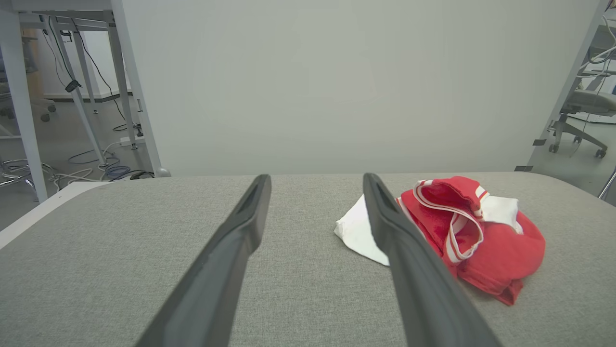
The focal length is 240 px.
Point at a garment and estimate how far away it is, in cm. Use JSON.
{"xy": [462, 241], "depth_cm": 26.0}
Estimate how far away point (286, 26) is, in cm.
55.4
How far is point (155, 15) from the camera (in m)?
0.538
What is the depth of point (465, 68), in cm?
60.3
